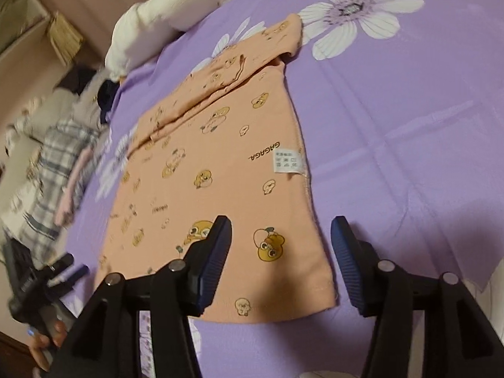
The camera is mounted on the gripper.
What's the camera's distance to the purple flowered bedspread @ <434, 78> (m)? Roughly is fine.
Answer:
Around 0.15 meters.
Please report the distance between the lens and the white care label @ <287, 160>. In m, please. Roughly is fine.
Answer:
0.17 meters.
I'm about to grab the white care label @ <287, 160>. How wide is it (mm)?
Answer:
I'd put it at 21 millimeters.
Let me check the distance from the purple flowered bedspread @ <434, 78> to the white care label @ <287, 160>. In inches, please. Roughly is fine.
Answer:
Looks like 6 inches.
